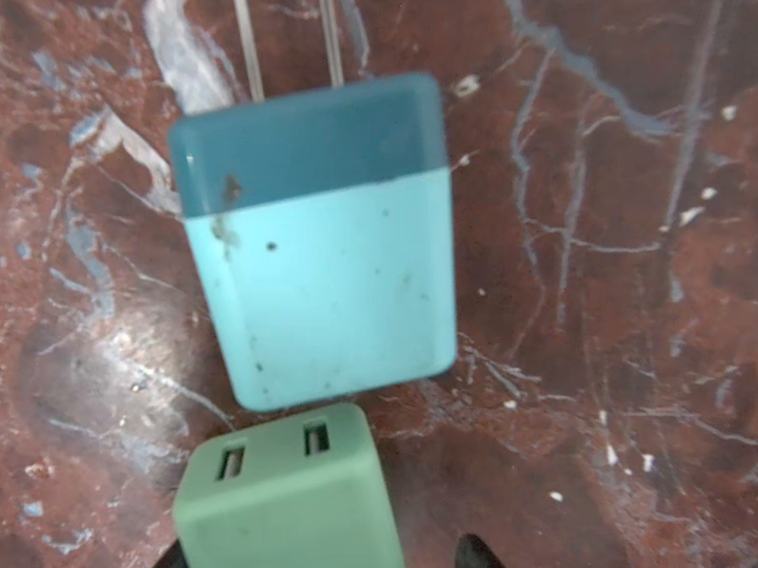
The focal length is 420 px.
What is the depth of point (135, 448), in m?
0.10
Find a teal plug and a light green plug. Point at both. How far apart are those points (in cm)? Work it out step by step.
Teal plug: pixel (311, 177), depth ≈ 6.1 cm
Light green plug: pixel (286, 530), depth ≈ 7.7 cm
Difference in the image plane ≈ 5.5 cm
Depth difference = 7.7 - 6.1 = 1.6 cm
Distance = √(difference in the image plane² + depth difference²) = √(5.5² + 1.6²) = 5.7 cm
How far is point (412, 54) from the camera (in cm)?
8.2
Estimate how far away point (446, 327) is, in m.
0.07
